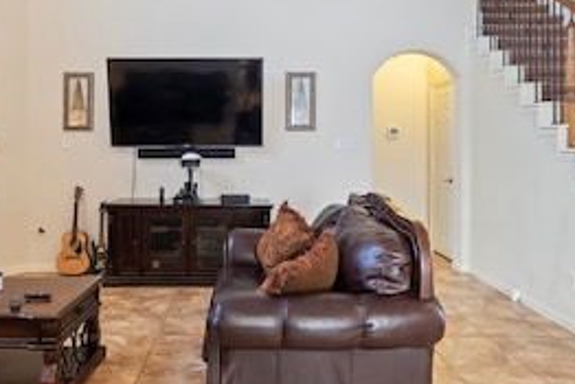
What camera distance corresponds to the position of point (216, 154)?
5.85m

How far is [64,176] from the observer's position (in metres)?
5.79

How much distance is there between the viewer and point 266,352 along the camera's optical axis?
251 cm

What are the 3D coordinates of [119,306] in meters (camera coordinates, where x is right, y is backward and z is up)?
(-1.33, -4.83, -0.88)

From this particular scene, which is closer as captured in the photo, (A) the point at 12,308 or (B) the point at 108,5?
(A) the point at 12,308

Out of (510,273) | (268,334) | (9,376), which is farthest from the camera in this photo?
(510,273)

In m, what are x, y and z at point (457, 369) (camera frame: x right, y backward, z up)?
(0.94, -3.57, -0.97)

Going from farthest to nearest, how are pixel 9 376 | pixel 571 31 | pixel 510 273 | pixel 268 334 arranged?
1. pixel 510 273
2. pixel 571 31
3. pixel 9 376
4. pixel 268 334

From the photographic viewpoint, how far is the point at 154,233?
215 inches

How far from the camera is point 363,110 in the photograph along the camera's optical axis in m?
5.95

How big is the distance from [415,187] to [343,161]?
1.88 m

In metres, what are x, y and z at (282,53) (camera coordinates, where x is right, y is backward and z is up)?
(-0.06, -5.86, 1.36)

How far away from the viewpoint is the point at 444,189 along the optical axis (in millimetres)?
6867

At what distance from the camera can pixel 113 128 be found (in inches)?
223

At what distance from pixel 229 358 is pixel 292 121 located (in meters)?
3.68

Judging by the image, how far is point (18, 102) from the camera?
5615 mm

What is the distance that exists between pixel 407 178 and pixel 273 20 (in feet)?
9.16

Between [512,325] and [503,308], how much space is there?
458 millimetres

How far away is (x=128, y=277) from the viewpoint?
5462 mm

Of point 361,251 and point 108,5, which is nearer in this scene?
point 361,251

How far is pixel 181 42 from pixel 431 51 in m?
2.44

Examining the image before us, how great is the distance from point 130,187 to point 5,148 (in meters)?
1.22
